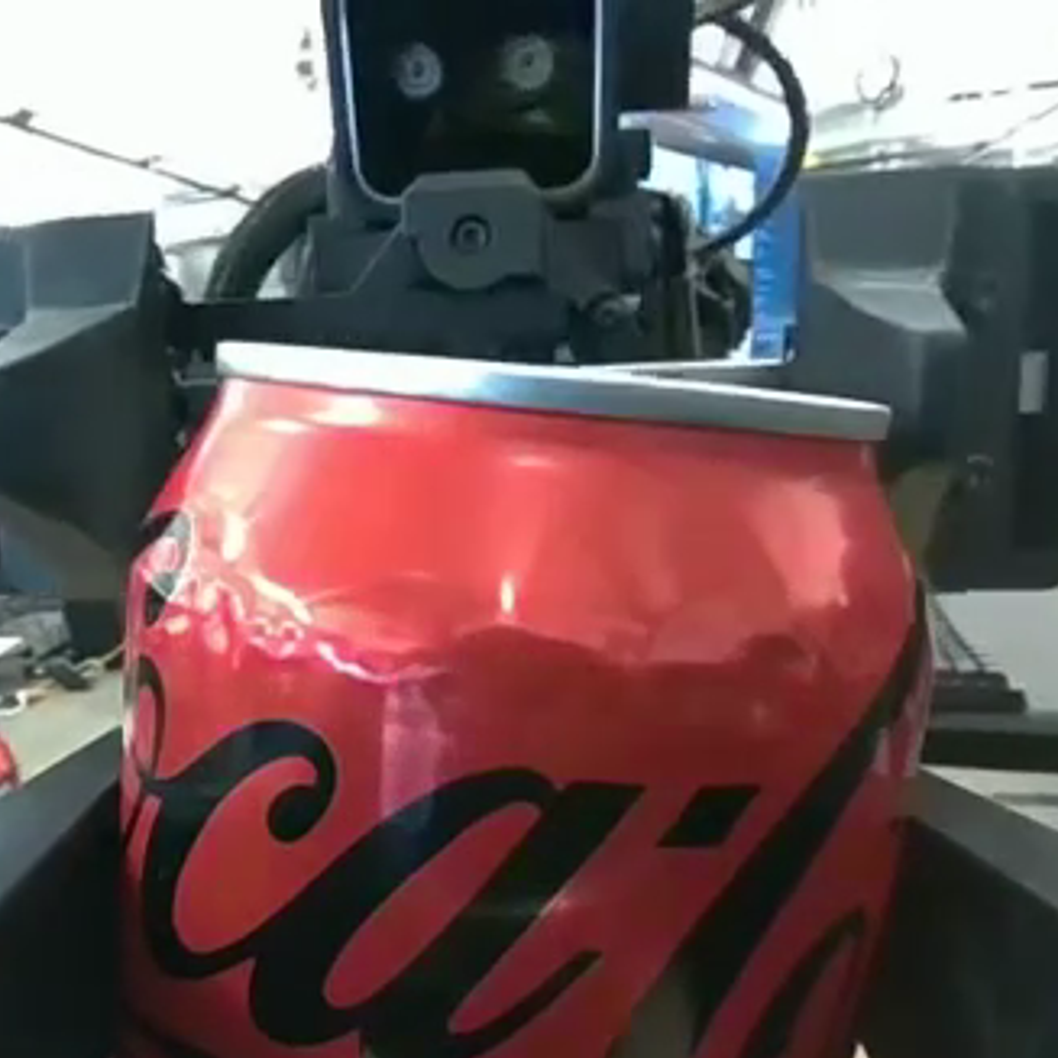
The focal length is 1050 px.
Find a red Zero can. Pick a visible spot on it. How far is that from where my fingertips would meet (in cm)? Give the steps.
Where the fingertips would meet: at (478, 775), depth ~ 11.0 cm
Red Zero can: at (525, 616), depth ~ 6.7 cm
Forward = object depth - fingertip depth = 6.7 - 11.0 = -4.3 cm
Right of the fingertips ~ -0.1 cm
Down from the fingertips ~ -1.8 cm
Distance = sqrt(forward**2 + right**2 + down**2) = sqrt((-4.3)**2 + (-0.1)**2 + (-1.8)**2) = 4.7 cm
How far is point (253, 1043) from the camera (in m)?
0.074
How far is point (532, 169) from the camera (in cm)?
18.4
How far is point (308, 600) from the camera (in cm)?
7.1
